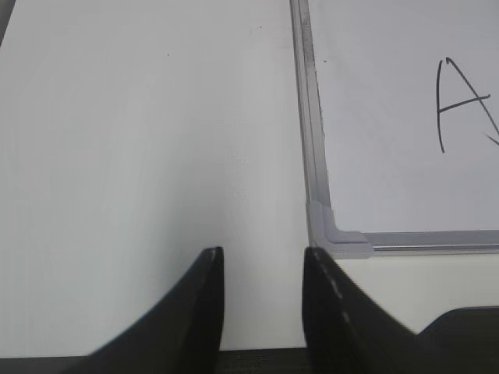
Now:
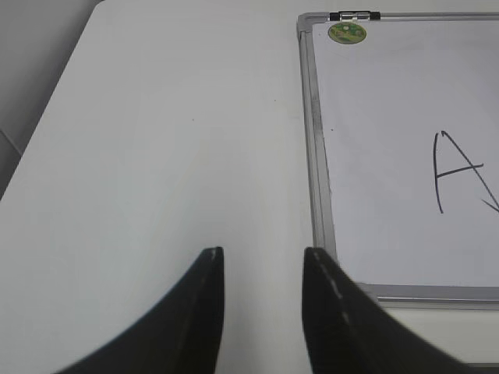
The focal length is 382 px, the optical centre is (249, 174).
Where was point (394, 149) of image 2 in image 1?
[393, 81]
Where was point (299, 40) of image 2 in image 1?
out of view
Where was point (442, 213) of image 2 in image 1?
[443, 152]
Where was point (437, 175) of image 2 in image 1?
[439, 110]
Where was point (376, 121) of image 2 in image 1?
[374, 48]
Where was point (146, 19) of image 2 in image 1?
out of view
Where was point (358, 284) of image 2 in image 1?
[354, 233]
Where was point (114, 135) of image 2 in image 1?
[79, 78]
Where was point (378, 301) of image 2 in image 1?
[375, 250]
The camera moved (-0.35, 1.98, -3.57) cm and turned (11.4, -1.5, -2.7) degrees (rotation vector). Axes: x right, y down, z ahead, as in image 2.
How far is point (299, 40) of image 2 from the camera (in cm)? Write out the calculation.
Match in image 1: out of view, so can't triangulate
Depth by eye ~ 56.9 cm
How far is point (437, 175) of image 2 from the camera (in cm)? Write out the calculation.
Match in image 1: (439, 110)
Lens distortion: small
With the camera's turn undone = (439, 110) rotated by (-11.4, 1.5, 2.7) degrees = (450, 195)
Parallax in y = 195 - 175 = 20 px
Pixels from centre = 195 - 174 = 21 px
Depth = (focal length * move down - pixels from centre * move ahead) / parallax = (382 * 1.98 - 21 * (-3.57)) / 20 = (756.36 - (-74.97)) / 20 = 831.33 / 20 = 41.6 cm
